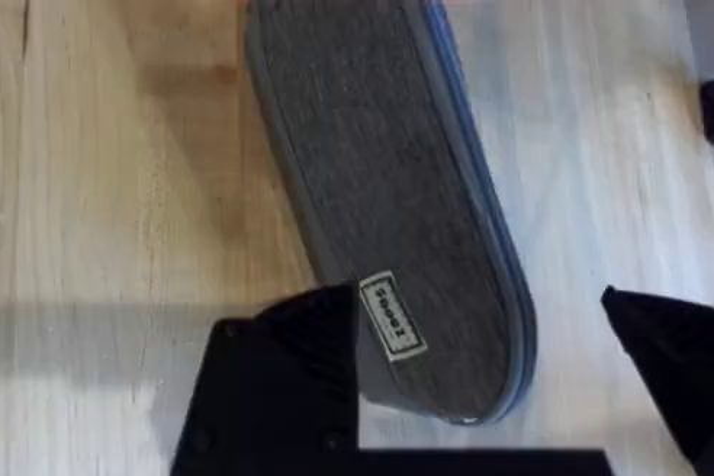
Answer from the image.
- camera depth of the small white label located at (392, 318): 22.1cm
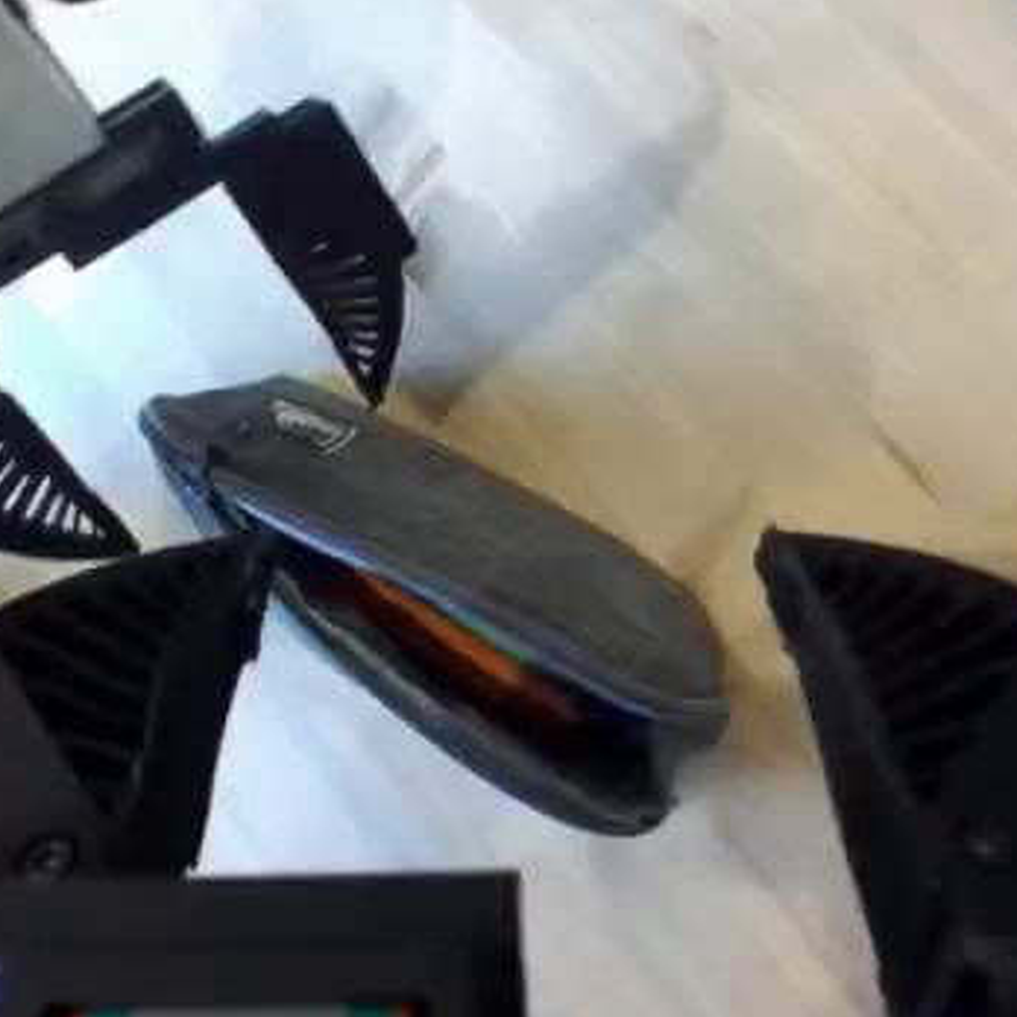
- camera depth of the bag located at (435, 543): 34.9cm
